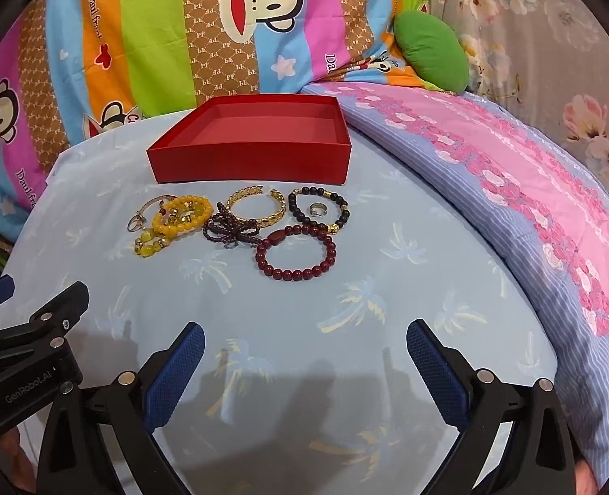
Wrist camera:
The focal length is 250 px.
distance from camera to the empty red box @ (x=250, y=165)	10.3in
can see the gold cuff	true
